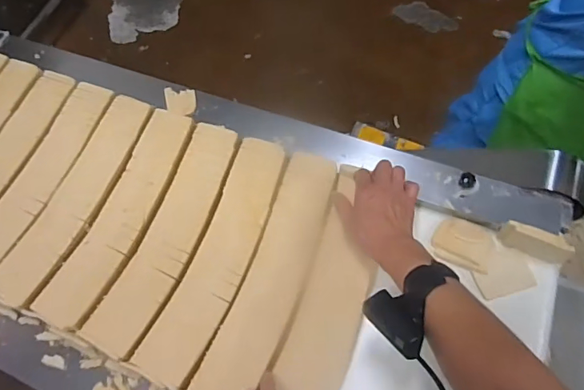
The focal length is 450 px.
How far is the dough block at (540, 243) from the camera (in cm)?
61.6
